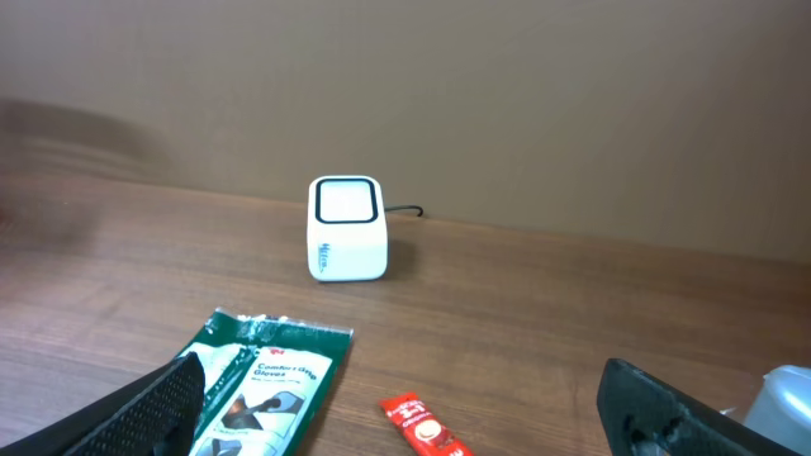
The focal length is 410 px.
sideways offset the packet seen at [271, 356] vs gripper
Options: 4 inches left | 4 inches right
Answer: 4 inches left
The gripper should point straight at the red sachet seen at [398, 405]. How far must it move in each in-plane direction?
Options: 0 inches left; 7 inches up | 0 inches left; 7 inches down
Answer: 0 inches left; 7 inches down
What's the camera depth reading for the red sachet seen at [398, 405]?
Options: 7 inches | 12 inches | 2 inches | 4 inches
Answer: 12 inches
need to line the fingers up with the white cube barcode scanner seen at [347, 238], which way, left or right?
Options: left | right
Answer: left
